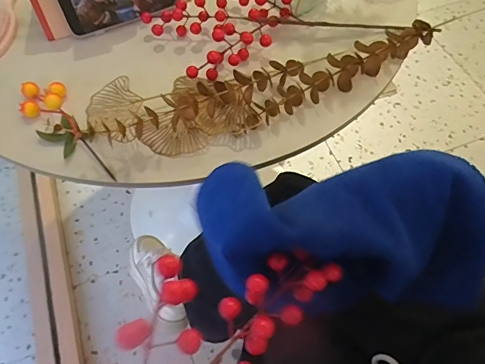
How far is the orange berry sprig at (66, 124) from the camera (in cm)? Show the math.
Edge pixels: (58, 81), (114, 181)
True size ~ 12.3 cm
Size in pixels = sqrt((114 - 58)**2 + (181 - 81)**2) = 115 px
Focal length ~ 410 px
Depth = focal length * true size / size in pixels = 410 * 12.3 / 115 = 43.9 cm
